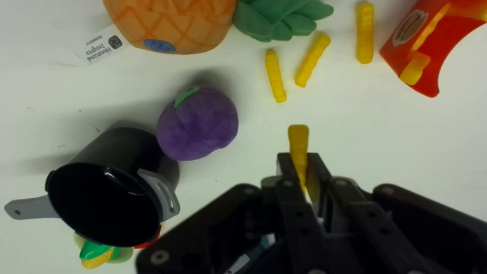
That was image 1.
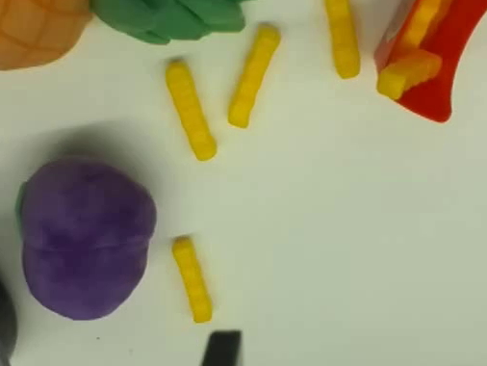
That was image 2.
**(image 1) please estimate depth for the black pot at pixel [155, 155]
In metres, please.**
0.300 metres

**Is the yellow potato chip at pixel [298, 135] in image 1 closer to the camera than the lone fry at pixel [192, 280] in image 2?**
yes

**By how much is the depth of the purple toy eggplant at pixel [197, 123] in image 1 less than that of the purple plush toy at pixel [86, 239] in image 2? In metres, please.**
0.097 metres

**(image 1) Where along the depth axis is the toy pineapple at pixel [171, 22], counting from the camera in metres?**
0.192 metres

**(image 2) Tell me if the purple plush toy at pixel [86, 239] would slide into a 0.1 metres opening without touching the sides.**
yes

